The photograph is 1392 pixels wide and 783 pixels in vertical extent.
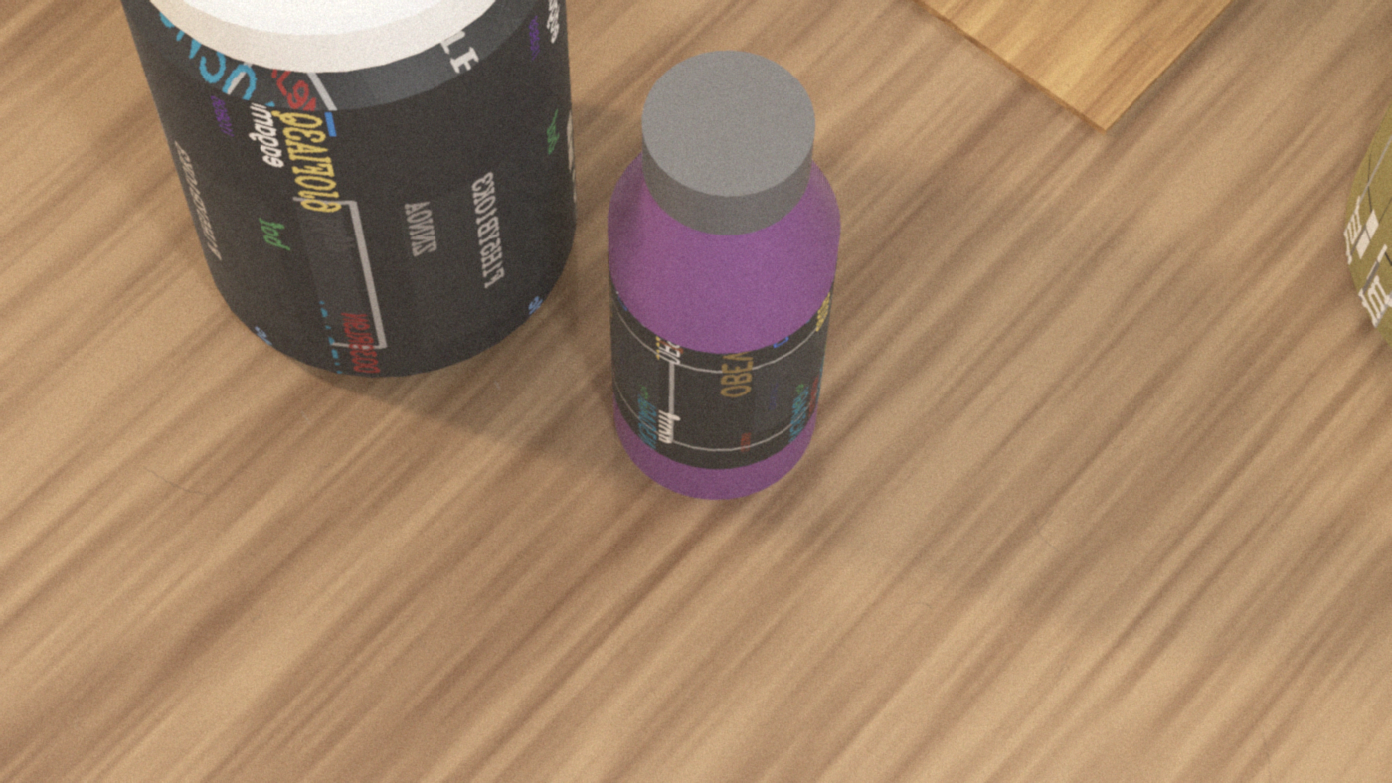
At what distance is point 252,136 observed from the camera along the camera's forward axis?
43.6 cm

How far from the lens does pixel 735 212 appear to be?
419 mm

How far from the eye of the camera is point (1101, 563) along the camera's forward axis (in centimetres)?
50.4

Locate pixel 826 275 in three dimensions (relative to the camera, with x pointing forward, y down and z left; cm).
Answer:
(44.8, -2.1, -2.4)

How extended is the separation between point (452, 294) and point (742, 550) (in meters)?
0.080

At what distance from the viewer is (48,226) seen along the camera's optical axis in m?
0.537

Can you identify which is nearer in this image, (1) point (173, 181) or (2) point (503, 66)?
(2) point (503, 66)

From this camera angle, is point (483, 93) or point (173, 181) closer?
point (483, 93)

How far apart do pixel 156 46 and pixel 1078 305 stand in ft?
0.687

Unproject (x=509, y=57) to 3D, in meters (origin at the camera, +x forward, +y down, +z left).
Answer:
(0.437, -0.060, 0.033)

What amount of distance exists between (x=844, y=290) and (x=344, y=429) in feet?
0.368

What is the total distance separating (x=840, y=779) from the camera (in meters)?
0.482

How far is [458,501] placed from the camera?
50.8 cm

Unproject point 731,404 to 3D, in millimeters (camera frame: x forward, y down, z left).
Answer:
(470, 3, -7)

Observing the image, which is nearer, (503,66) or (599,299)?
(503,66)

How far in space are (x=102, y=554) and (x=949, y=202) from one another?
19.8cm

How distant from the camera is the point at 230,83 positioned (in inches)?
16.75

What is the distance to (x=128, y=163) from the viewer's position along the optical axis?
1.787 ft

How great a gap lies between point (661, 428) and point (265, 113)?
0.349 feet

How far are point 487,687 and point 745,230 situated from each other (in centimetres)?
12.0

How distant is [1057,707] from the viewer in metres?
0.490
